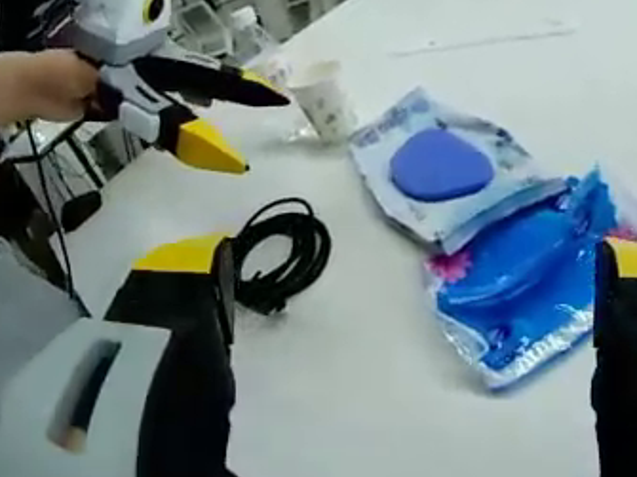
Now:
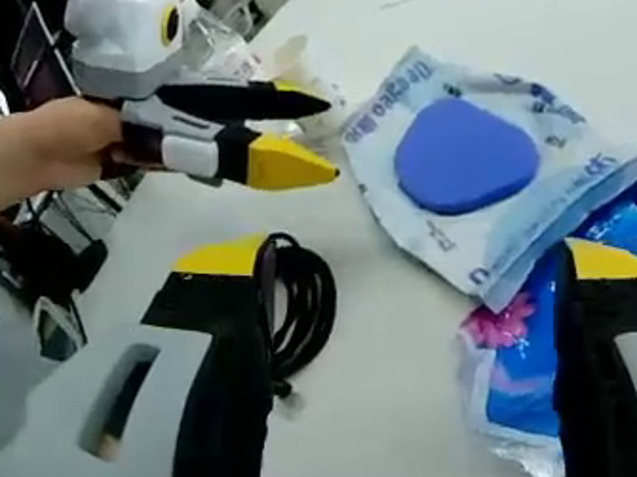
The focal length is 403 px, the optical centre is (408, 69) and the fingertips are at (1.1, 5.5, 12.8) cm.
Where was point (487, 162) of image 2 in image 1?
[456, 172]
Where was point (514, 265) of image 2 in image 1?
[461, 229]
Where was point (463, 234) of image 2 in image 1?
[432, 213]
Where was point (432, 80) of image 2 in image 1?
[427, 114]
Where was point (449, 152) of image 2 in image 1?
[431, 163]
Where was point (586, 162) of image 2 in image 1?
[523, 180]
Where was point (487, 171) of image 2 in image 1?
[455, 178]
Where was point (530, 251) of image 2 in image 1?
[474, 225]
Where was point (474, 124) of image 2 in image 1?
[452, 148]
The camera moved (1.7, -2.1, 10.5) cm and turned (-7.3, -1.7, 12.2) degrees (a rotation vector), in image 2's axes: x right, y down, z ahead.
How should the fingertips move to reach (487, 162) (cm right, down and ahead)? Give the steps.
Same point in image 1: (456, 172)
Lens distortion: small
Without the rotation = (456, 172) rotated by (7.3, 1.7, -12.2) degrees = (482, 106)
Disparity in y = 106 − 162 = -56 px
Pixels from centre = 106 − 69 = 37 px
Depth = (focal length × move down − pixels from centre × move ahead) / disparity = (403 × (-2.1) − 37 × 10.5) / (-56) = (-846.3 − 388.5) / (-56) = -1234.8 / (-56) = 22.1 cm
Right of the camera ≈ 4.5 cm
Down from the camera ≈ 5.3 cm
From the fingertips = (right, down, depth) − fingertips = (4.5, 5.3, 22.1) − (1.1, 5.5, 12.8) = (3.4, -0.2, 9.3) cm
Between the fingers? no
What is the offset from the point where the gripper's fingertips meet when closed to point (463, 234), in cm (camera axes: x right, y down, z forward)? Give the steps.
Same point in image 1: (432, 213)
Lens distortion: small
Without the rotation = (432, 213) rotated by (7.3, 1.7, -12.2) degrees = (467, 149)
Disparity in y = 149 − 234 = -85 px
Pixels from centre = 149 − 69 = 80 px
Depth = (focal length × move down − pixels from centre × move ahead) / disparity = (403 × (-2.1) − 80 × 10.5) / (-85) = (-846.3 − 840) / (-85) = -1686.3 / (-85) = 19.8 cm
Right of the camera ≈ 2.9 cm
Down from the camera ≈ 8.8 cm
From the fingertips = (right, down, depth) − fingertips = (2.9, 8.8, 19.8) − (1.1, 5.5, 12.8) = (1.8, 3.3, 7.0) cm
Between the fingers? no
